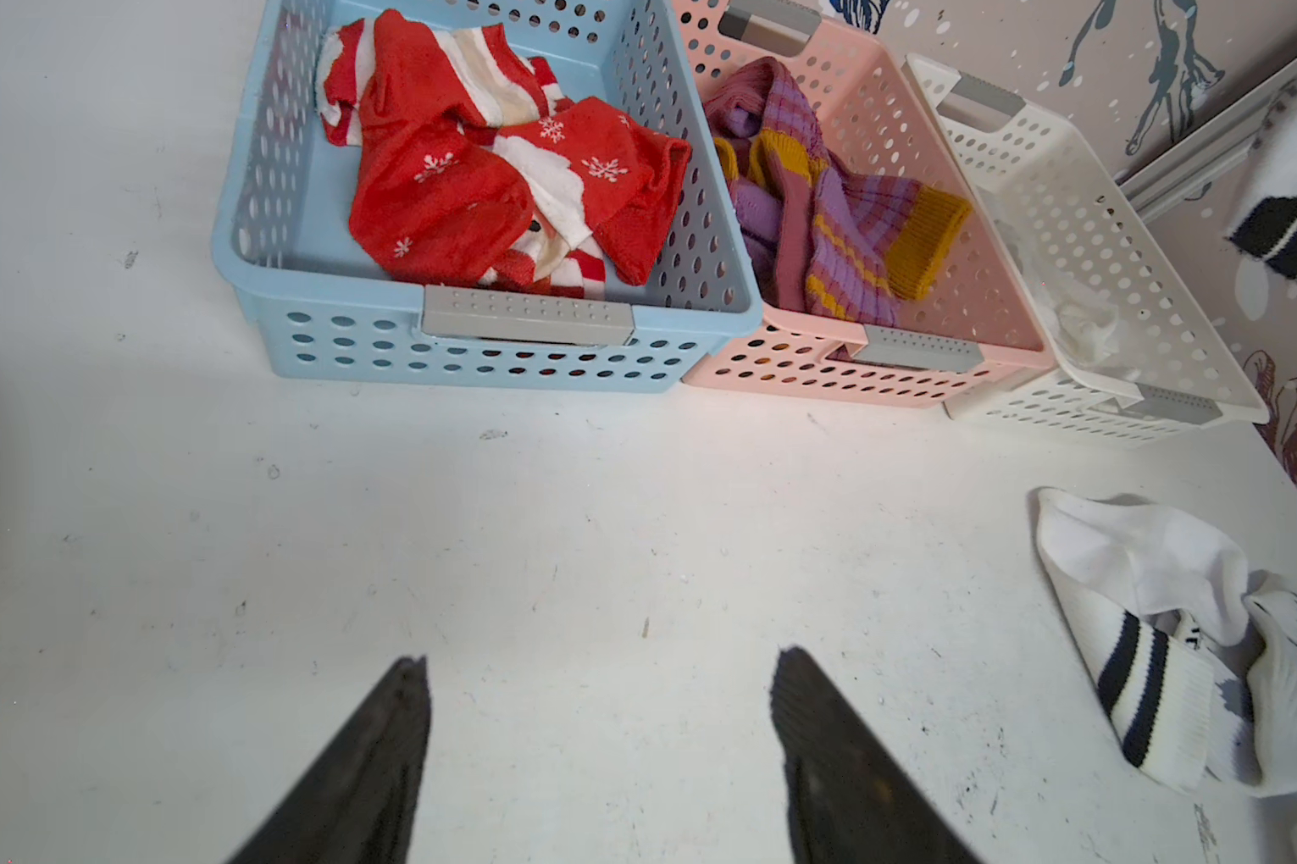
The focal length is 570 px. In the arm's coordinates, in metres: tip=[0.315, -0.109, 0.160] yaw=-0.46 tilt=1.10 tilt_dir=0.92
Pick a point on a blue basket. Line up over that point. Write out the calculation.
Blue basket: pixel (346, 326)
Where the gripper would land: (451, 726)
Gap right in the picture ≈ -0.064 m
Gap up in the picture ≈ 0.117 m
Picture right, in the arm's axes = (cos(yaw), sin(yaw)) = (cos(-0.46), sin(-0.46)) = (0.896, -0.444)
Picture up, in the arm's axes = (-sin(yaw), cos(yaw)) = (0.444, 0.896)
Move = gap right × picture right + gap up × picture up = -0.064 × (0.896, -0.444) + 0.117 × (0.444, 0.896) = (-0.005, 0.133) m
Goal = tip + move = (0.315, -0.109) + (-0.005, 0.133) = (0.310, 0.024) m
Length of the move = √((-0.005)² + 0.133²) = 0.133 m
Already lined up (within 0.02 m)? 0.133 ≥ 0.02, so no
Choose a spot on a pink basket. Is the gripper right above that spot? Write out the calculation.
Pink basket: pixel (917, 354)
Where the gripper would land: (451, 726)
Gap right in the picture ≈ 0.197 m
Gap up in the picture ≈ 0.148 m
Picture right, in the arm's axes = (cos(yaw), sin(yaw)) = (cos(-0.46), sin(-0.46)) = (0.896, -0.444)
Picture up, in the arm's axes = (-sin(yaw), cos(yaw)) = (0.444, 0.896)
Move = gap right × picture right + gap up × picture up = 0.197 × (0.896, -0.444) + 0.148 × (0.444, 0.896) = (0.242, 0.045) m
Goal = tip + move = (0.315, -0.109) + (0.242, 0.045) = (0.557, -0.064) m
Length of the move = √(0.242² + 0.045²) = 0.246 m
Lined up (within 0.02 m)? 0.246 ≥ 0.02, so no
